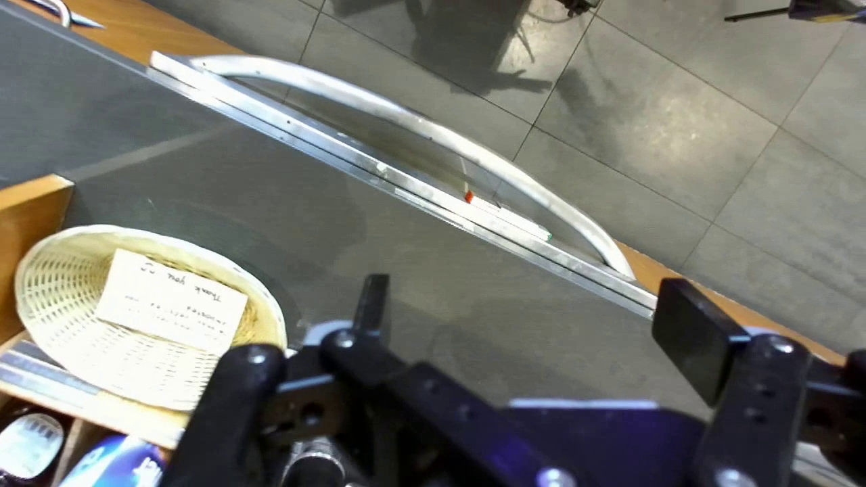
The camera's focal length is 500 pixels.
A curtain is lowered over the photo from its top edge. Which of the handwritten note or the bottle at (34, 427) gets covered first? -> the handwritten note
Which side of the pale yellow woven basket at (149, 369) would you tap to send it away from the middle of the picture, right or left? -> right
